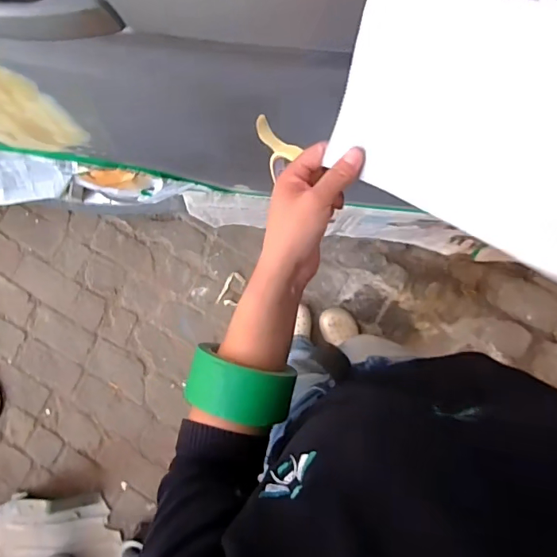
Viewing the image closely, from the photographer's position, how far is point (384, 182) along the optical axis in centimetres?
40.4

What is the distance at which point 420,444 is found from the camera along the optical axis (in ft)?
0.907

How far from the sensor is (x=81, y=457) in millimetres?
1474

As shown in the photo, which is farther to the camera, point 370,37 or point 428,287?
point 428,287

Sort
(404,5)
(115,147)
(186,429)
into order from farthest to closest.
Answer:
(115,147) > (186,429) > (404,5)

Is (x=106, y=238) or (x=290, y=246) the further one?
(x=106, y=238)

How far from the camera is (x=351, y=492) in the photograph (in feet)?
0.799

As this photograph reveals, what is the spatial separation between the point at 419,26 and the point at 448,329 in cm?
128.0

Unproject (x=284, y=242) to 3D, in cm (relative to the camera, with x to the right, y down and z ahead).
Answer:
(0.3, -3.0, 39.0)

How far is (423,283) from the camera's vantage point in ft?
4.904

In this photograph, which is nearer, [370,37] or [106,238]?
[370,37]

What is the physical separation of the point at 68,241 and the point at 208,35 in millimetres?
1215

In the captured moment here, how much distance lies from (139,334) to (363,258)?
2.514 ft

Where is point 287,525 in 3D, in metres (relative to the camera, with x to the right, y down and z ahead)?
(0.004, 0.128, 0.239)

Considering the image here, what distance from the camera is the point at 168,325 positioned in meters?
1.504

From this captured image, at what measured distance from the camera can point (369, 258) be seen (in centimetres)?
147.6

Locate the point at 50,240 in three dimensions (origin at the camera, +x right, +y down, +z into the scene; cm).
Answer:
(-78.6, -13.1, 149.1)

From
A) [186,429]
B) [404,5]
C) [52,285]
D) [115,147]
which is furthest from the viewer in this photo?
[52,285]

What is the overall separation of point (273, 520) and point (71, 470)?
150.1 centimetres

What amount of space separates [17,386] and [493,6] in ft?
5.450

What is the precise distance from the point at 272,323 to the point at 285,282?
0.127ft

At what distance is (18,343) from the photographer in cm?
147.9

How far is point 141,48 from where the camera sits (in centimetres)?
47.2
